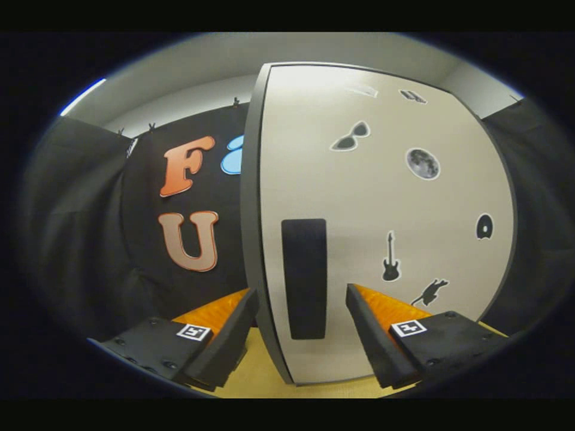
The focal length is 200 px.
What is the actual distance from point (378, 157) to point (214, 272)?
28.55 inches

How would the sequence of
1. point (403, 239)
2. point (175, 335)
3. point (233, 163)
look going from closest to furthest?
1. point (175, 335)
2. point (403, 239)
3. point (233, 163)

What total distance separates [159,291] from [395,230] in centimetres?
102.0

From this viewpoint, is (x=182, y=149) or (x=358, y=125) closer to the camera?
(x=358, y=125)

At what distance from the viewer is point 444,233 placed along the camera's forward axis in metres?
0.17

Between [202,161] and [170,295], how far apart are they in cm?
71.6

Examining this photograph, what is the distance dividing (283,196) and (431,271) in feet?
0.67

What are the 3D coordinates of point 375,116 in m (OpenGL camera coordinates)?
(0.101, 0.137, -0.188)

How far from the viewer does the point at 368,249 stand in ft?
0.62

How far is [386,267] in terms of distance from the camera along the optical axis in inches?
7.36

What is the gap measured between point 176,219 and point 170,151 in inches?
15.03

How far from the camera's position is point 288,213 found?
7.91 inches

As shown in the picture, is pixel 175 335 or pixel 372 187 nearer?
pixel 175 335

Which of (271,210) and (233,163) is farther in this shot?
(233,163)

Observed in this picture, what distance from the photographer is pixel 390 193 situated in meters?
0.18

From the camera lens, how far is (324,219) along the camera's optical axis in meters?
0.20

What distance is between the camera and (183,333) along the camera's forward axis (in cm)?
6.5

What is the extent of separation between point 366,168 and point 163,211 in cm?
84.5

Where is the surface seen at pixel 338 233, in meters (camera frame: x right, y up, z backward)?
(0.052, -0.021, -0.193)

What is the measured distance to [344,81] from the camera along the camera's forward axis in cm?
19.8

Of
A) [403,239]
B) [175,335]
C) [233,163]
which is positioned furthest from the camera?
[233,163]

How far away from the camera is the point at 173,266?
0.73 m

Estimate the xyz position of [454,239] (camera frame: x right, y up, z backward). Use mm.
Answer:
(196, -31, -168)
